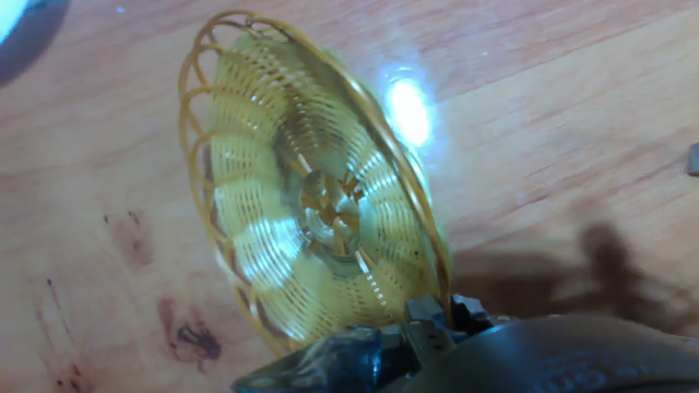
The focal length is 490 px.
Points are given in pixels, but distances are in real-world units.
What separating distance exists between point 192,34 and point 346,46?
0.104 metres

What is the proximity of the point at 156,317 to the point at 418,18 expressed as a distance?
271 mm

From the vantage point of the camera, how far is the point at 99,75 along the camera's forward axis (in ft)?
1.119

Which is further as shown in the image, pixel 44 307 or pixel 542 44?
pixel 44 307

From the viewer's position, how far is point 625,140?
29.5 cm

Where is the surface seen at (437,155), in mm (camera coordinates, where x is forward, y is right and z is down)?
(313, 51, -28)

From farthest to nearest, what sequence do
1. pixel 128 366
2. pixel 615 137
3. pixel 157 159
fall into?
pixel 128 366
pixel 157 159
pixel 615 137

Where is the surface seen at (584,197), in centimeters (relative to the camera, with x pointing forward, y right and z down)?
(30.2, 13.9, -0.2)

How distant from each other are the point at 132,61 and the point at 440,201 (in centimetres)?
22.7

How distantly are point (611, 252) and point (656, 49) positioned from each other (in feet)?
0.399

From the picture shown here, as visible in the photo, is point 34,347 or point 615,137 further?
point 34,347

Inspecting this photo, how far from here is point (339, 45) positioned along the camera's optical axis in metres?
0.315

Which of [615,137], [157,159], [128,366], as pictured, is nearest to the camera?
[615,137]

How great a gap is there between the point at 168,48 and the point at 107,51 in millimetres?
45

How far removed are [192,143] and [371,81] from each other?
0.418 ft

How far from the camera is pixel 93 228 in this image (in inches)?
13.96

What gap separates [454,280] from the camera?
32.0 cm

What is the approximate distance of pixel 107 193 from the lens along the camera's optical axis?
0.350 m

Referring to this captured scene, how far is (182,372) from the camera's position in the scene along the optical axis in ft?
1.171

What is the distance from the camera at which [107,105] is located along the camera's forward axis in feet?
1.124

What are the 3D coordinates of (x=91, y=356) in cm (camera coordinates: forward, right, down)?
(36.7, -19.6, 11.6)

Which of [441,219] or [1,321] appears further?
[1,321]

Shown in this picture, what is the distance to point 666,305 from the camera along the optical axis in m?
0.300
